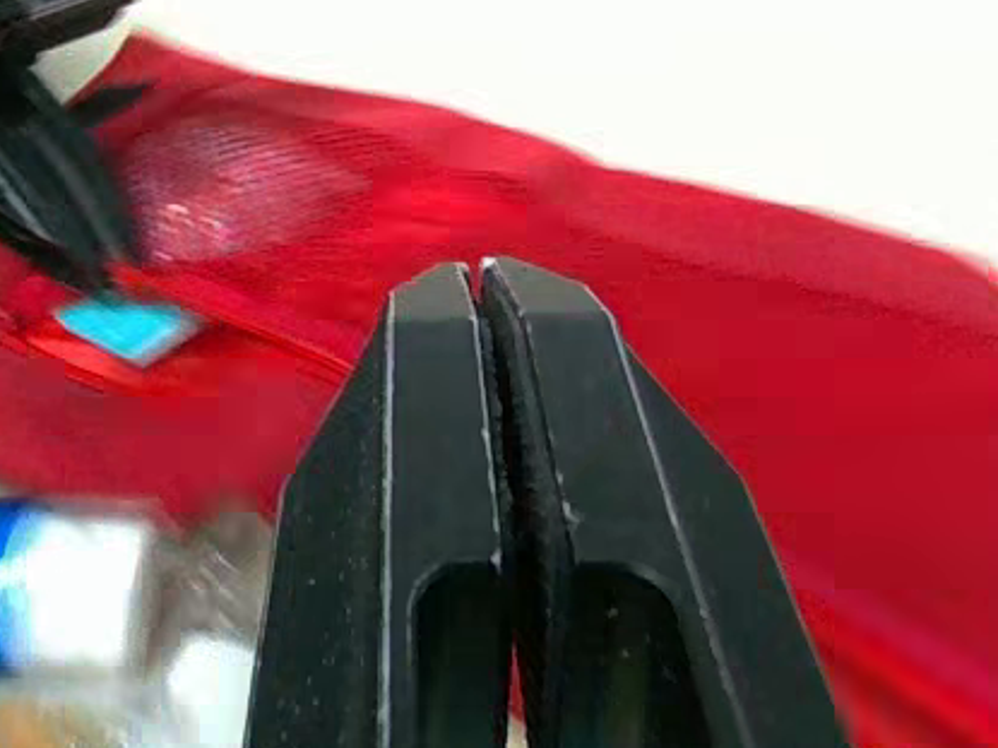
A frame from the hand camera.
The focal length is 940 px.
<question>How long is the small blue tag please, in centimetres?</question>
<answer>3.2 cm</answer>
